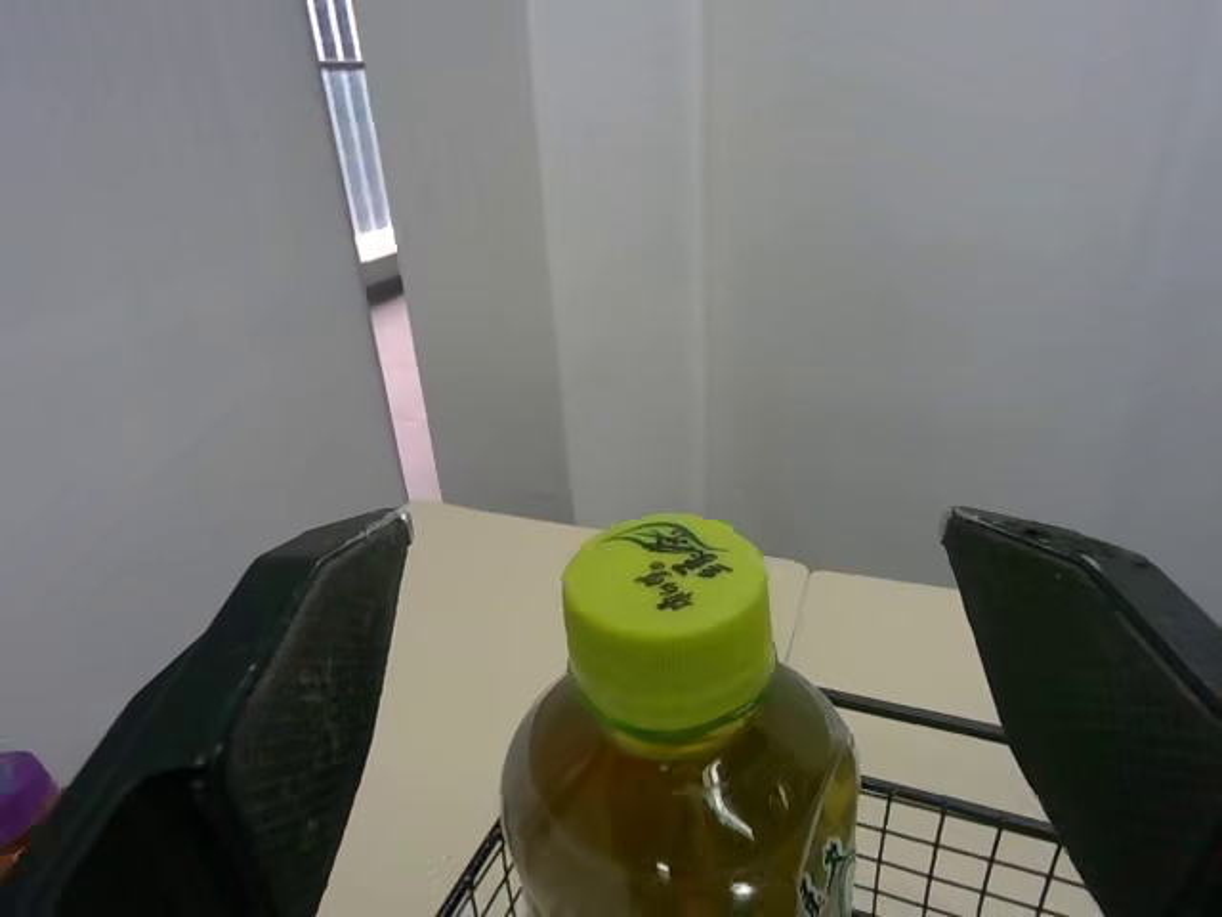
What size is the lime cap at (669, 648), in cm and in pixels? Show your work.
True span ~ 3.3 cm
Edges: (657, 516), (678, 731)
Span in pixels = sqrt((678 - 657)**2 + (731 - 516)**2) = 216 px
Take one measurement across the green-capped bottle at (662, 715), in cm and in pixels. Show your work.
True span ~ 5.4 cm
Edges: (527, 715), (837, 715)
Span in pixels = 837 - 527 = 310 px
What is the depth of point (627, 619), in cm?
9.9
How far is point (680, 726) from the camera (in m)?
0.10
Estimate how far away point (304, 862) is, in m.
0.07
